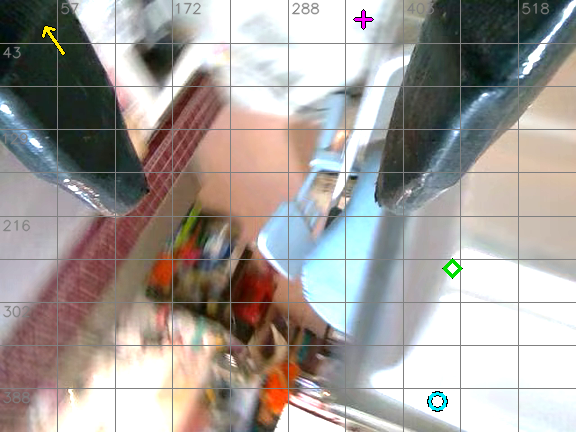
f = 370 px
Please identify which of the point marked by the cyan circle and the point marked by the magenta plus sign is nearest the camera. The point marked by the cyan circle
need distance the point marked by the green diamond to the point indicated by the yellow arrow 0.338 metres
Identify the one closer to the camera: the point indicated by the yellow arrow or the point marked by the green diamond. The point indicated by the yellow arrow
